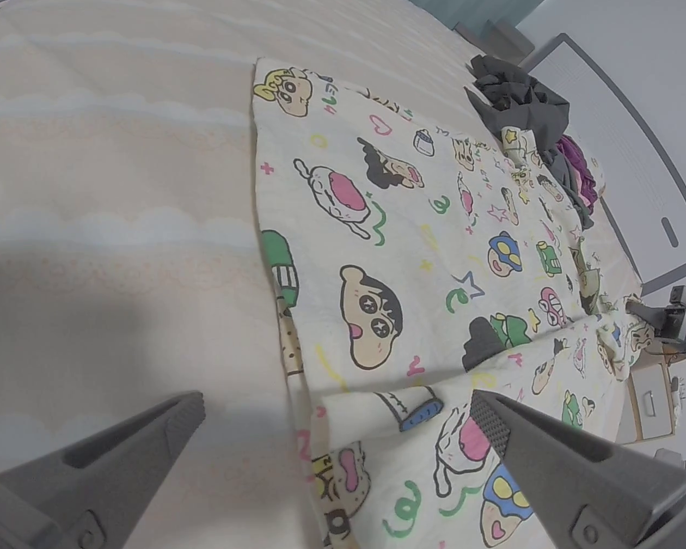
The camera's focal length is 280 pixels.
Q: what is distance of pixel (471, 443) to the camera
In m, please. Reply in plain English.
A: Seen from the camera, pixel (471, 443) lies at a depth of 0.109 metres.
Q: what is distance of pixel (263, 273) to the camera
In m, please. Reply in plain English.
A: Seen from the camera, pixel (263, 273) lies at a depth of 0.119 metres.
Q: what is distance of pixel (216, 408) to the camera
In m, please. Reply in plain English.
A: Seen from the camera, pixel (216, 408) lies at a depth of 0.090 metres.
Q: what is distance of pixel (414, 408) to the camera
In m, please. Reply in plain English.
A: Seen from the camera, pixel (414, 408) lies at a depth of 0.101 metres.
